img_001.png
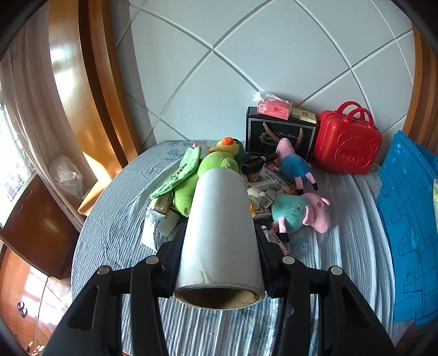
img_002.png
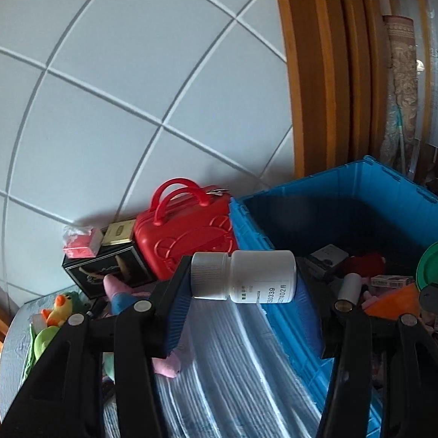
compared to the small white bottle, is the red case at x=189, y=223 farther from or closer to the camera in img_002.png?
farther

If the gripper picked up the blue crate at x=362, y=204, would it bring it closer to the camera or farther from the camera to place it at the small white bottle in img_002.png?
closer

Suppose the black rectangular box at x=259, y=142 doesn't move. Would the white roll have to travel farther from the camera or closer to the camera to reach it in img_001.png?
farther

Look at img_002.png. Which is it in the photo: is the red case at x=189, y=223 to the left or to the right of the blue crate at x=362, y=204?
left

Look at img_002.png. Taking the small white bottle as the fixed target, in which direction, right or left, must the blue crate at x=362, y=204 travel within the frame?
left

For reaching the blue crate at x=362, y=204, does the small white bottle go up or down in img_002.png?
up

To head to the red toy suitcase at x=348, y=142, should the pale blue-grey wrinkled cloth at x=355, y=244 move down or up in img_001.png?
up

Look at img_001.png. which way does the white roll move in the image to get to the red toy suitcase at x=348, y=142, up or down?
up

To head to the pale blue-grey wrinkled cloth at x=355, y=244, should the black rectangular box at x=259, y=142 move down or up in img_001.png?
down

